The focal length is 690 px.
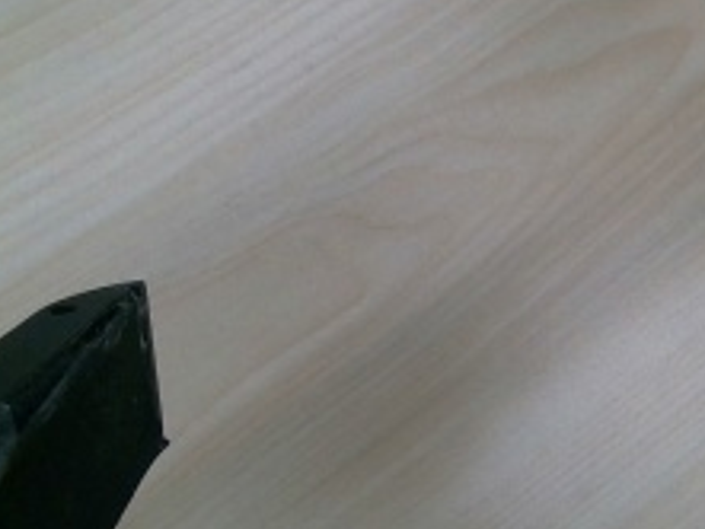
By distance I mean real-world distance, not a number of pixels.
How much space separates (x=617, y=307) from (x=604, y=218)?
2.7cm

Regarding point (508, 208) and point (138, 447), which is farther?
point (508, 208)

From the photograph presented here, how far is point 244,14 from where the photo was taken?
0.689ft

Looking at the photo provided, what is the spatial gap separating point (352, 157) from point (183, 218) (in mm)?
51

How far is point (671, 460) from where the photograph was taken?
0.619 ft

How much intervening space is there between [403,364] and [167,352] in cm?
6.6

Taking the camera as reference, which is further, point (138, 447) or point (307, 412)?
point (307, 412)

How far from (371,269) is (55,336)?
0.126 meters

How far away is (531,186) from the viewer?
7.86 inches

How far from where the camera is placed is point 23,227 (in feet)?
0.677

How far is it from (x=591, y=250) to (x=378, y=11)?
96 mm

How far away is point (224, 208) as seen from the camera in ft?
0.668

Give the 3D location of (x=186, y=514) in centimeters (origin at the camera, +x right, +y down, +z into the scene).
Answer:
(-4.5, 6.9, 19.5)

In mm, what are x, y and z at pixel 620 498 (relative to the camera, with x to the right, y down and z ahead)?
(76, 67, 188)

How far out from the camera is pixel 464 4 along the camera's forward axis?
20.7cm

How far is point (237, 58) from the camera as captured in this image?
8.21 inches

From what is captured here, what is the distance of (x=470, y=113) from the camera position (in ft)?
0.666

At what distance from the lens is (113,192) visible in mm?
206

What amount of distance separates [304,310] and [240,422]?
0.035 metres

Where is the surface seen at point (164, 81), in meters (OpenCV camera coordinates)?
(-0.054, -0.053, 0.209)

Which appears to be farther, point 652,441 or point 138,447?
point 652,441
